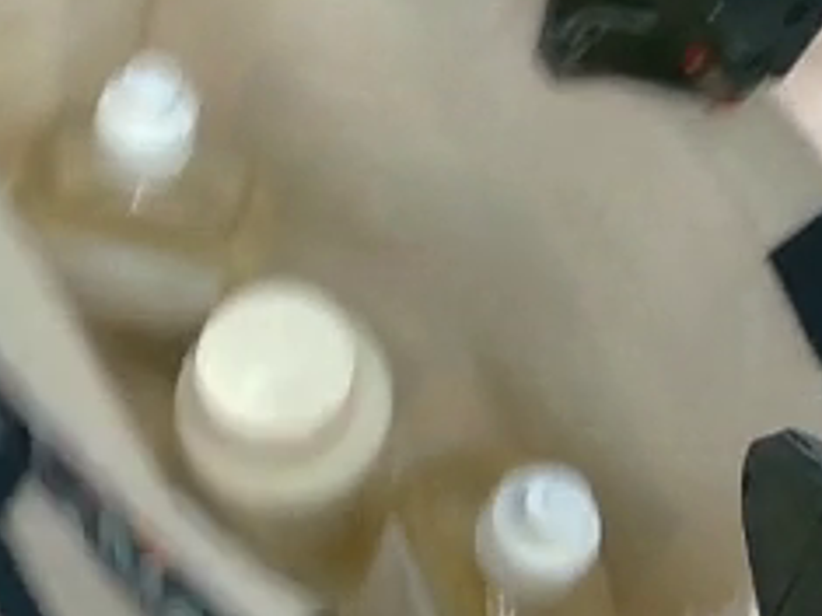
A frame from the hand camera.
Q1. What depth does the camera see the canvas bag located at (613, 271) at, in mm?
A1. 438

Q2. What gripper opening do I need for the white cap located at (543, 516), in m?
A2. 0.032

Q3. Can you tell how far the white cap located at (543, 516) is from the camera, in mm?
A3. 354

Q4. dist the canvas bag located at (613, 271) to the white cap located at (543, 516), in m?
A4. 0.111

